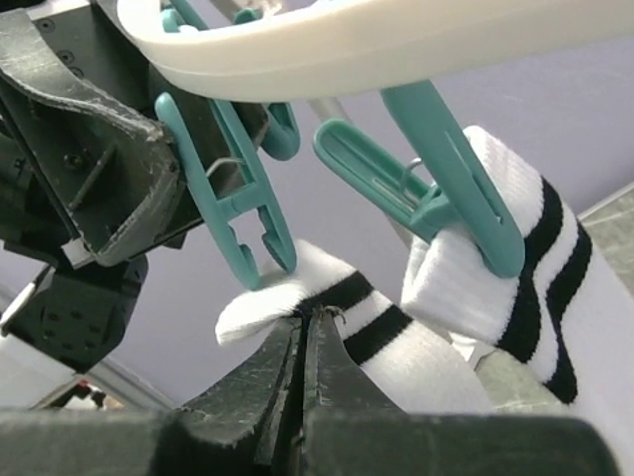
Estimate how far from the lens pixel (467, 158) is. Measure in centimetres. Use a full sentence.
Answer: Along the camera's viewing axis, pixel (467, 158) is 11.3 cm out.
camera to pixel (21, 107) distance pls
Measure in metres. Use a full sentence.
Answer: Along the camera's viewing axis, pixel (21, 107) is 0.196 m out.
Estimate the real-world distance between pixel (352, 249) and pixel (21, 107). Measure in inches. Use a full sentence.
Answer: Pixel (352, 249) and pixel (21, 107) sit about 20.9 in from each other.
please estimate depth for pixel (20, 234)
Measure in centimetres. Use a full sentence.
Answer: The distance between the lens and pixel (20, 234) is 29.3 cm.
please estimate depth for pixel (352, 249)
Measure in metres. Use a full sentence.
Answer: The camera is separated from pixel (352, 249) by 0.698 m.
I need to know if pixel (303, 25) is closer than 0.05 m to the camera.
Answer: No
